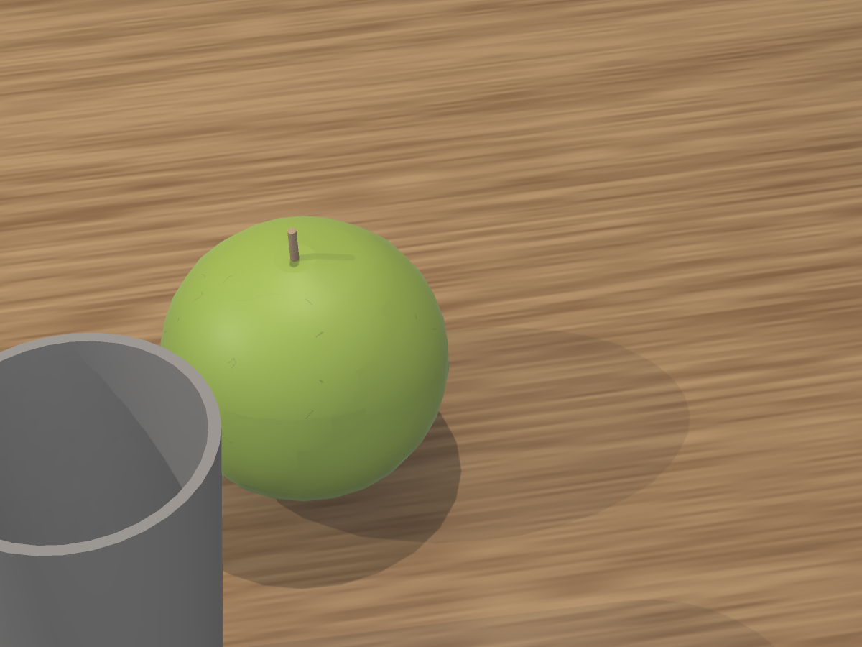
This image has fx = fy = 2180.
camera to point 397,407 distance pls
A. 1.216 meters
B. 0.603 meters
C. 0.299 meters
B. 0.603 meters
Quick one: depth of point 571,274?
A. 1.233 meters
B. 0.712 meters
B. 0.712 meters
Tell me how far it is between point 557,471 and point 451,579.
A. 0.052 meters
B. 0.025 meters
A. 0.052 meters
Measure the straight-line distance from point 271,369 to point 284,326.
A. 0.012 meters
B. 0.023 meters
A. 0.012 meters
What distance is point 284,326 from the camera at?
A. 0.976 meters
B. 0.593 meters
B. 0.593 meters
Measure how far point 118,475 and point 571,274 are from each other.
A. 0.317 meters
B. 0.208 meters
B. 0.208 meters
What is the distance between the camera and point 557,471?
A. 1.107 meters
B. 0.648 meters
C. 3.227 meters
D. 1.890 meters
B. 0.648 meters
